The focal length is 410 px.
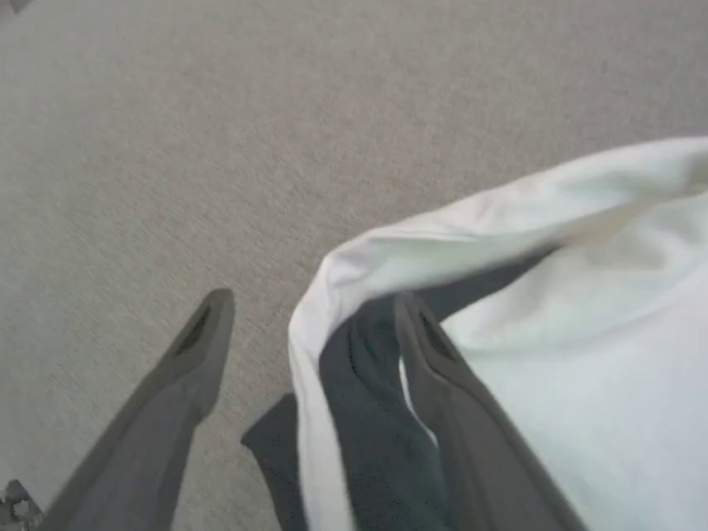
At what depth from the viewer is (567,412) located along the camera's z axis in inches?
6.12

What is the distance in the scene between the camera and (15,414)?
18.9cm

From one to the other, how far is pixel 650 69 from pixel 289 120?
179 millimetres

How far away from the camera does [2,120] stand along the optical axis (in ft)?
0.945

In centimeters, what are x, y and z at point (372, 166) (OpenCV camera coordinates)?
(0.9, -4.9, 20.6)

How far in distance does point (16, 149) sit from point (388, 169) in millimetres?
280

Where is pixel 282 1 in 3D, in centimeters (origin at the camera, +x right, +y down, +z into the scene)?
(-5.0, -18.8, 28.3)

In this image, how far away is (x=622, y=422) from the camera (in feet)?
0.509

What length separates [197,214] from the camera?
21.3 centimetres

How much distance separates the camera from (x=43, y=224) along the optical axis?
23.6cm

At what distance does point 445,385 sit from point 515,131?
158mm

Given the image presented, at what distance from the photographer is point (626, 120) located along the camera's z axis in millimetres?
197

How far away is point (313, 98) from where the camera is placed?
23.3cm

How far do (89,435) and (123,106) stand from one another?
214 mm

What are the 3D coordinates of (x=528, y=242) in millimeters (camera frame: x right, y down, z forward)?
(66, -9, 166)

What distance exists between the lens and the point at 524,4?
24.0cm

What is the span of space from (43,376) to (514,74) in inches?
11.53

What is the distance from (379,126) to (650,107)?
0.398 feet

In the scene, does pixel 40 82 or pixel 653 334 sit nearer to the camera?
pixel 653 334

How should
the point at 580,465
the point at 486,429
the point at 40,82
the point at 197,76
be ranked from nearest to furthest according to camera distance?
the point at 486,429
the point at 580,465
the point at 197,76
the point at 40,82

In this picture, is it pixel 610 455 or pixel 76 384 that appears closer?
pixel 610 455

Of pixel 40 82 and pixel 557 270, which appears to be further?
pixel 40 82

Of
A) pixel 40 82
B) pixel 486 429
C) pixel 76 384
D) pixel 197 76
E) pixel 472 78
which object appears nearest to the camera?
pixel 486 429
